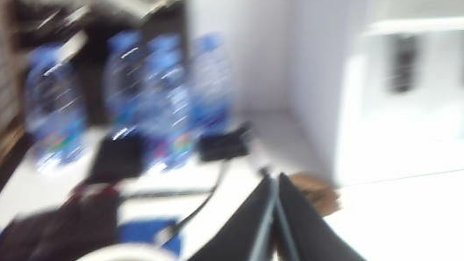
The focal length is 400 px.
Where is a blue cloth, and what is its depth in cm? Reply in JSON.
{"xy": [141, 231], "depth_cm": 43.0}
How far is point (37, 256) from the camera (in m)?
0.380
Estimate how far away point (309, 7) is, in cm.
61.5
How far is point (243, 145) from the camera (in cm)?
61.3
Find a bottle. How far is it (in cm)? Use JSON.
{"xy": [56, 113], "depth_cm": 59.5}
